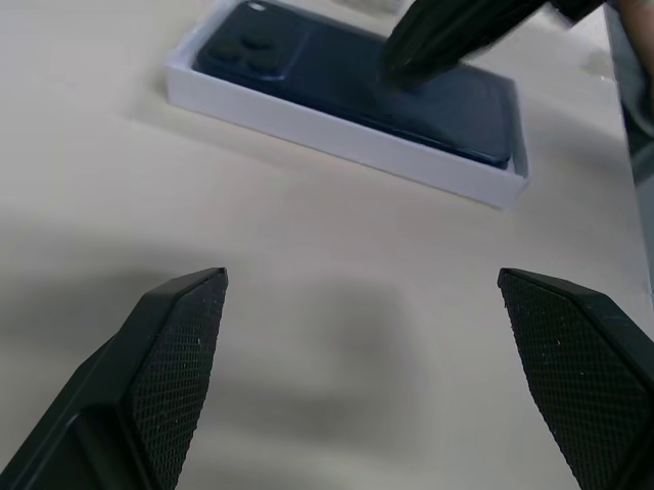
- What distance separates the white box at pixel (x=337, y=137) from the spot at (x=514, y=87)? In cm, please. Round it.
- 12 cm
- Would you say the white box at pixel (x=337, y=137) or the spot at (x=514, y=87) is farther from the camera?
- the spot at (x=514, y=87)
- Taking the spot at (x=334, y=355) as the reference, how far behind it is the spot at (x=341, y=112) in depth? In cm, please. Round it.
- 5 cm
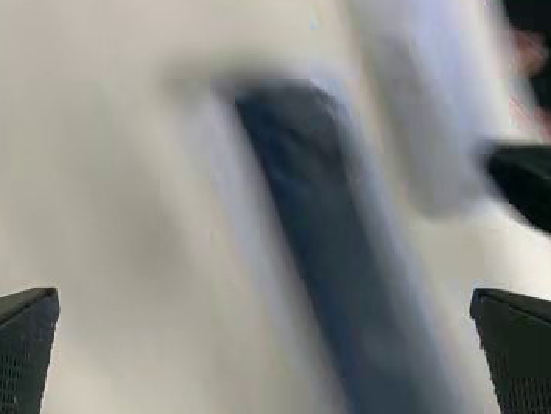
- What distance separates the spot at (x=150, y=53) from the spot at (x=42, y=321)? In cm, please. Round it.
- 12 cm
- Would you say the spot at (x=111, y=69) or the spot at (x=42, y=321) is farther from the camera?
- the spot at (x=111, y=69)
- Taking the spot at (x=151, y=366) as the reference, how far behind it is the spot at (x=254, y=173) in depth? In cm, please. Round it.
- 5 cm
